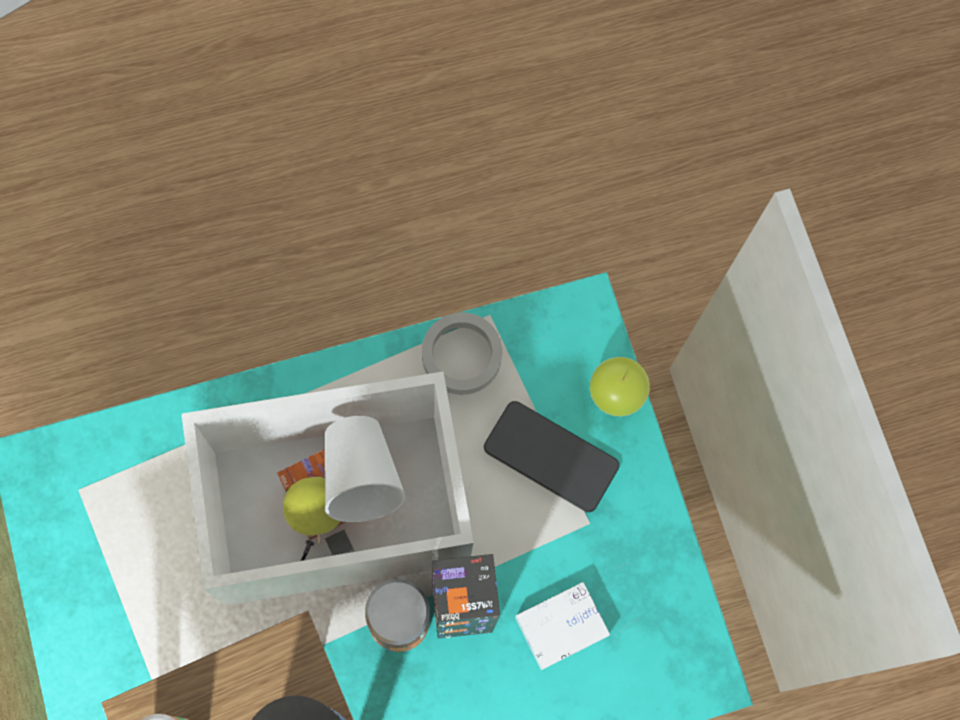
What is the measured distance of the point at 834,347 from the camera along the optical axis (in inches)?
68.37

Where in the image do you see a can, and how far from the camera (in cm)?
(397, 615), 162.4 cm

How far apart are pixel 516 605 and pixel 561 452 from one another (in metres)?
0.197

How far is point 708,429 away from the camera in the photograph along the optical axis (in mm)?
2425

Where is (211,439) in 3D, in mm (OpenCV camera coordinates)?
(-320, 95, 1704)

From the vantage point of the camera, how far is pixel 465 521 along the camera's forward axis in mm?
1595

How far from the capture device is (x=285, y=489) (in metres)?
1.698

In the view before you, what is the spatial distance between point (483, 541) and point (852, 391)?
483mm

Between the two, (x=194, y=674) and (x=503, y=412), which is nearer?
(x=194, y=674)

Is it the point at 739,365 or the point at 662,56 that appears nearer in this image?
the point at 739,365

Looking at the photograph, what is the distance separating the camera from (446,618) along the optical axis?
1.530 m

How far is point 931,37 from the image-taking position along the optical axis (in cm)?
278.3

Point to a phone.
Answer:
[551,456]

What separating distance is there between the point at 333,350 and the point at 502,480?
0.892 feet

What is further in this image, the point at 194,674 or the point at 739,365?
the point at 739,365

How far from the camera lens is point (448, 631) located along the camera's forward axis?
1647mm

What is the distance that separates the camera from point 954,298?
2.637 metres

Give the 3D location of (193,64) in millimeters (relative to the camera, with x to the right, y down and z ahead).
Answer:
(-544, -561, 2714)

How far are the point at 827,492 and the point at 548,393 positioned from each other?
409 millimetres
